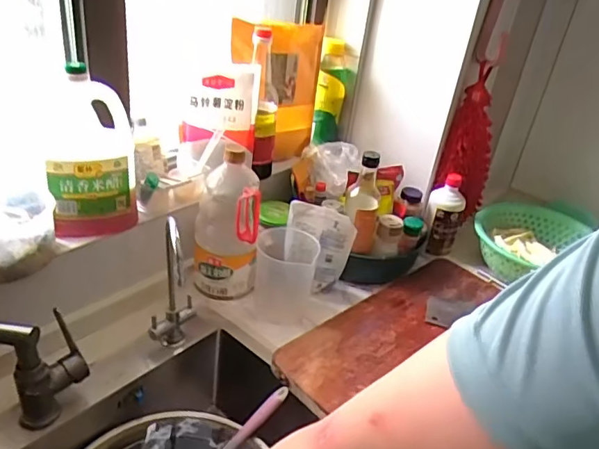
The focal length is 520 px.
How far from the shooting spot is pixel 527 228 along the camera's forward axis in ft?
3.913

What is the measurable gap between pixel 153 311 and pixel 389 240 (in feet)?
1.491

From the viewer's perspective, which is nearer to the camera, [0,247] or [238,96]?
[0,247]

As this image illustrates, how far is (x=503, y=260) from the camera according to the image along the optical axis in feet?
3.455

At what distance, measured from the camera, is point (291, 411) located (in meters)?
0.803

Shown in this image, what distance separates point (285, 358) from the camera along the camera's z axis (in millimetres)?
809

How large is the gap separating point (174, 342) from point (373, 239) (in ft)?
1.347

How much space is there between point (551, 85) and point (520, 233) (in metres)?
0.379

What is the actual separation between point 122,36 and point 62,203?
272 millimetres

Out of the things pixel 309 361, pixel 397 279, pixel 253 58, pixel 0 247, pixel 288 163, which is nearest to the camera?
pixel 0 247

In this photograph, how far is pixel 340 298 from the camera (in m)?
1.001

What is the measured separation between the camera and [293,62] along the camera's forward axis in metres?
1.063

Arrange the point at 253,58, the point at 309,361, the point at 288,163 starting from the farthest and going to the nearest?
the point at 288,163
the point at 253,58
the point at 309,361

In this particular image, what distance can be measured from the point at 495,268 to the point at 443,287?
142mm

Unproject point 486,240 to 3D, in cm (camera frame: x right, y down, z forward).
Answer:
(39.3, 3.3, 108.9)

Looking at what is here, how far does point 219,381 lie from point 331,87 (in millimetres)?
690

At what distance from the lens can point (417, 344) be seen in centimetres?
86.3

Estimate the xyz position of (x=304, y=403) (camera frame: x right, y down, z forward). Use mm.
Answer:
(7, 266, 770)

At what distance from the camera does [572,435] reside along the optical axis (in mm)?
220

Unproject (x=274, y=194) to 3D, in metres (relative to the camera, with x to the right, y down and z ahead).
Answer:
(-0.055, -0.064, 1.124)

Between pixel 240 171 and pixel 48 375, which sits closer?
pixel 48 375

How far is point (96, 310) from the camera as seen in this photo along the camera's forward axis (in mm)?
818

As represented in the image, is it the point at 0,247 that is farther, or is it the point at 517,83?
the point at 517,83
